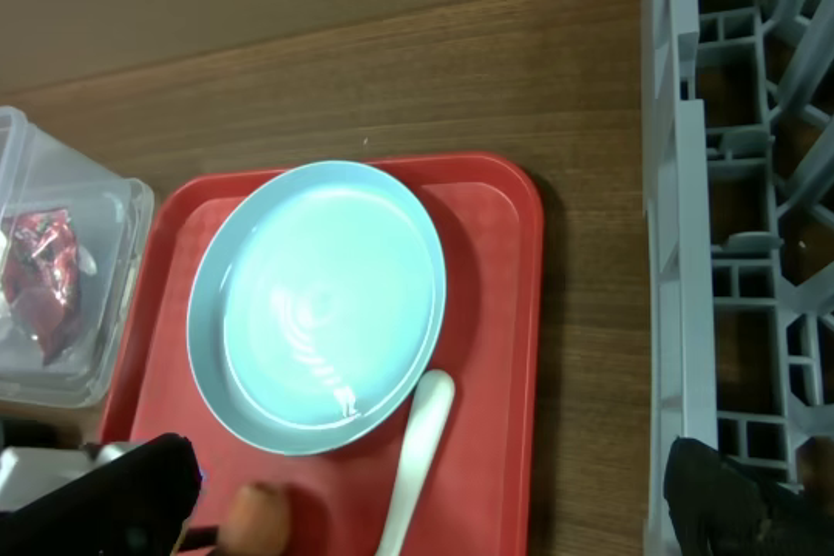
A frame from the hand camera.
Q: Does the direction the gripper faces take it within 5 cm of the red tray seen at (474,192)?
A. No B. Yes
A: B. Yes
Q: Does the direction the gripper faces take it within 4 cm of the white spoon seen at (434,391)?
A. Yes B. No
A: B. No
Q: In 3D, how far are the fingertips from the red wrapper seen at (39,280)?
A. 43.3 cm B. 88.8 cm
A: A. 43.3 cm
Q: find the forward offset of the white spoon seen at (434,391) from the fingertips along the gripper's pointing direction
A. 4.9 cm B. 8.7 cm C. 2.8 cm D. 15.4 cm
A: D. 15.4 cm
